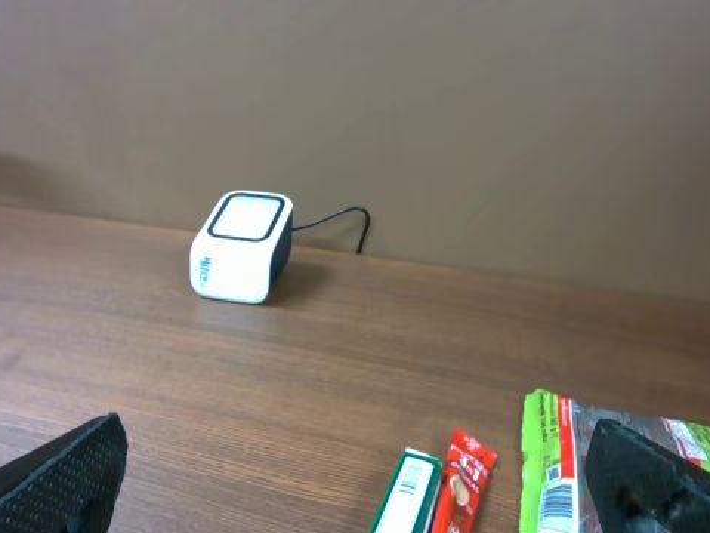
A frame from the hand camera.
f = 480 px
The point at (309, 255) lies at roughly 63.4 centimeters from the camera.
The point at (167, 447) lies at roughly 32.8 centimeters from the camera.
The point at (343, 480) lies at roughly 31.3 centimeters from the camera.
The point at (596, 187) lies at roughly 55.4 centimeters from the camera.
